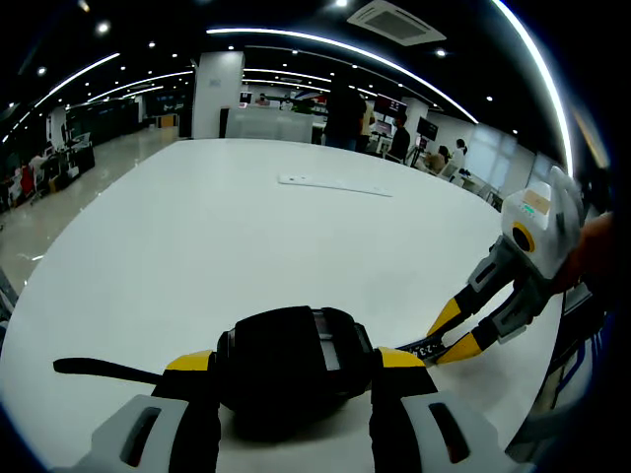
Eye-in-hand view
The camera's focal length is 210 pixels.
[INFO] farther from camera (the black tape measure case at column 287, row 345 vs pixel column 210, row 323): pixel column 210, row 323
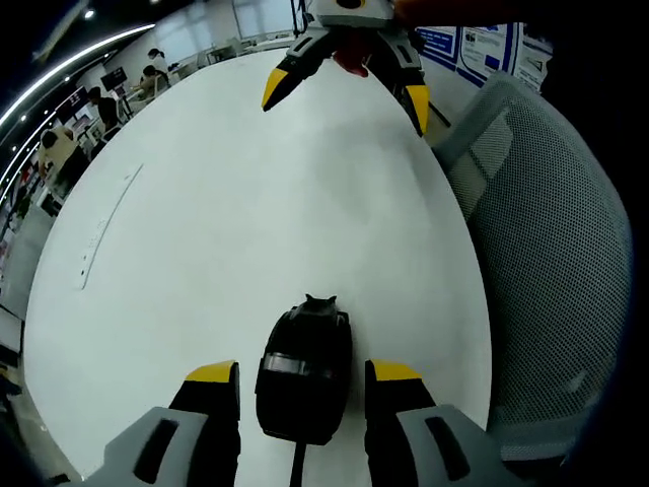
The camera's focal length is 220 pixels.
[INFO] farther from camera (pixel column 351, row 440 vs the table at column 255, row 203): table at column 255, row 203
